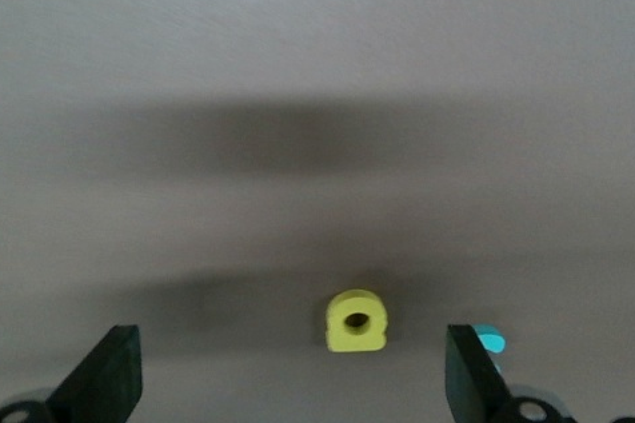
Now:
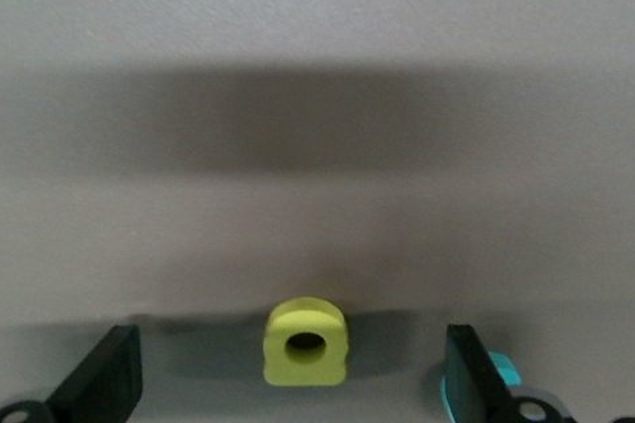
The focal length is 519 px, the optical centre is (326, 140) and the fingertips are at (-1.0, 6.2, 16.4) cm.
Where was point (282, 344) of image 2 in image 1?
[341, 323]
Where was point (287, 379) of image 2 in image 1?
[345, 347]
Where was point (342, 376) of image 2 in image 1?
[383, 343]
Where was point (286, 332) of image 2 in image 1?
[342, 315]
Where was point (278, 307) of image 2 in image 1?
[335, 297]
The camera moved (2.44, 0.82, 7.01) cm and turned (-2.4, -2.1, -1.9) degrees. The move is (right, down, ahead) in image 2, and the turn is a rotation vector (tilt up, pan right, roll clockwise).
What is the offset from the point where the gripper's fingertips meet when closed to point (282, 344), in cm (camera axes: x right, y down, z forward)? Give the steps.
Same point in image 1: (341, 323)
Lens distortion: small
Without the rotation = (341, 323) rotated by (2.4, 2.1, 1.9) degrees = (354, 300)
Disparity in x = 354 − 282 = 72 px
Pixels from centre = 354 − 326 = 28 px
Depth = (focal length × move right − pixels from centre × move ahead) / disparity = (519 × 2.44 − 28 × 7.01) / 72 = (1266.36 − 196.28) / 72 = 1070.08 / 72 = 14.9 cm
Right of the camera = (x − centre x) × depth / focal length = (282 − 326) × 14.9 / 519 = -1.3 cm
Down from the camera = (y − centre y) × depth / focal length = (344 − 140) × 14.9 / 519 = 5.9 cm
From the fingertips = (right, down, depth) − fingertips = (-1.3, 5.9, 14.9) − (-1.0, 6.2, 16.4) = (-0.3, -0.3, -1.5) cm
Between the fingers? yes
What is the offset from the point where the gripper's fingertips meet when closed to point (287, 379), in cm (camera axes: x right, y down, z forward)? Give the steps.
Same point in image 1: (345, 347)
Lens distortion: small
Without the rotation = (345, 347) rotated by (2.4, 2.1, 1.9) degrees = (357, 323)
Disparity in x = 357 − 287 = 70 px
Pixels from centre = 357 − 326 = 31 px
Depth = (focal length × move right − pixels from centre × move ahead) / disparity = (519 × 2.44 − 31 × 7.01) / 70 = (1266.36 − 217.31) / 70 = 1049.05 / 70 = 15.0 cm
Right of the camera = (x − centre x) × depth / focal length = (287 − 326) × 15.0 / 519 = -1.1 cm
Down from the camera = (y − centre y) × depth / focal length = (379 − 140) × 15.0 / 519 = 6.9 cm
From the fingertips = (right, down, depth) − fingertips = (-1.1, 6.9, 15.0) − (-1.0, 6.2, 16.4) = (-0.1, 0.7, -1.4) cm
Between the fingers? yes
